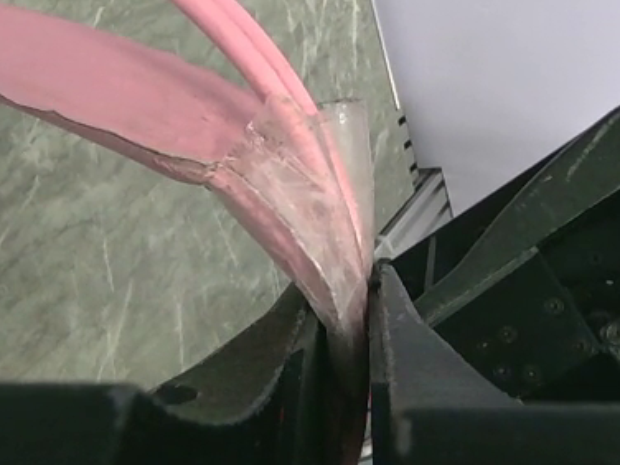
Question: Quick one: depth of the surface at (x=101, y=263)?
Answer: 37.0 cm

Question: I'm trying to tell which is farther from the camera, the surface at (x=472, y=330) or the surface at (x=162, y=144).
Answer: the surface at (x=472, y=330)

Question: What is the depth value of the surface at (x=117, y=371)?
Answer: 37.8 cm

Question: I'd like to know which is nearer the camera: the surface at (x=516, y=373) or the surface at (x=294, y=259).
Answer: the surface at (x=294, y=259)

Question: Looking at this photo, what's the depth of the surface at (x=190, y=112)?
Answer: 11.5 cm

